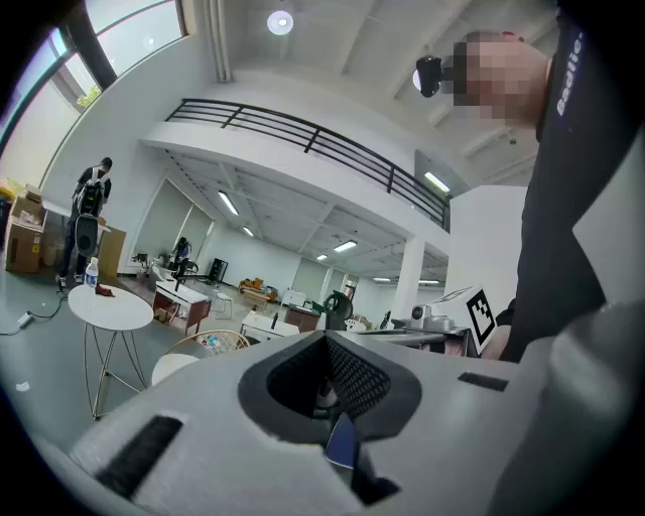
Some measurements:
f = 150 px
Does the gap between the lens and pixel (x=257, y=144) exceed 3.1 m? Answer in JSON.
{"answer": false}

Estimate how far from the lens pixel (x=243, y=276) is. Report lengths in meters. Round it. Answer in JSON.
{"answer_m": 5.2}

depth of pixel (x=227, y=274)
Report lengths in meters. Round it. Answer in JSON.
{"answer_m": 5.1}

